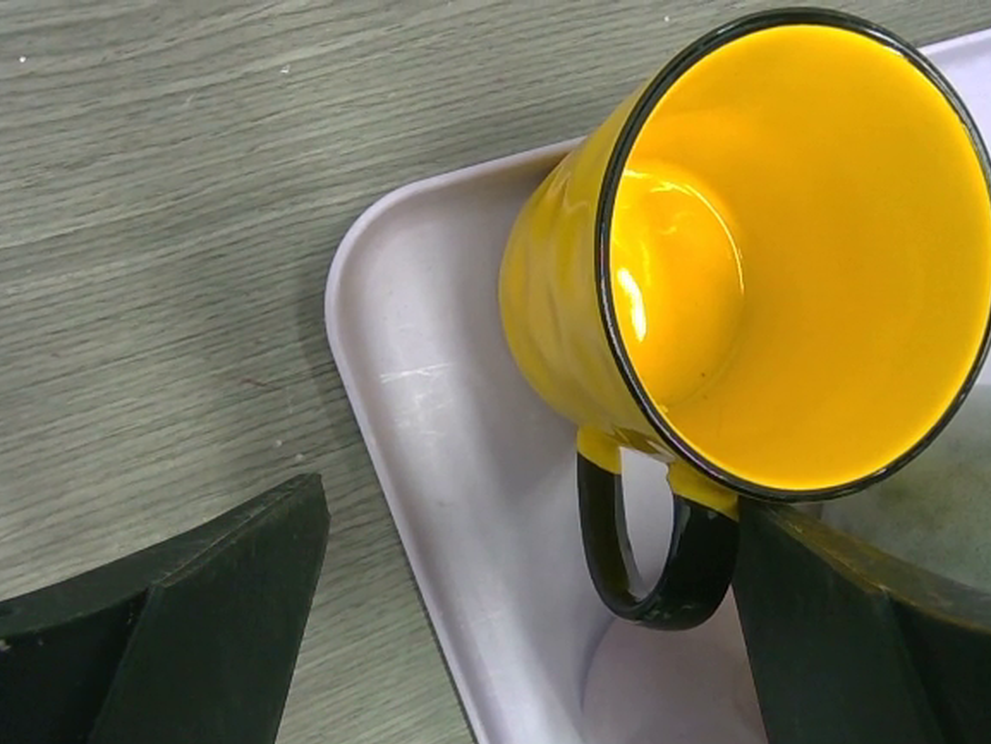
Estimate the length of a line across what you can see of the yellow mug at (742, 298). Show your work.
Actual size ≈ 8.4 cm
Endpoints: (605, 122), (881, 477)
Apparent size = √((881 - 605)² + (477 - 122)²) = 450 px
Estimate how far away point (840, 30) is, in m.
0.12
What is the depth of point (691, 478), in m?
0.13
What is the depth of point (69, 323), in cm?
16.3
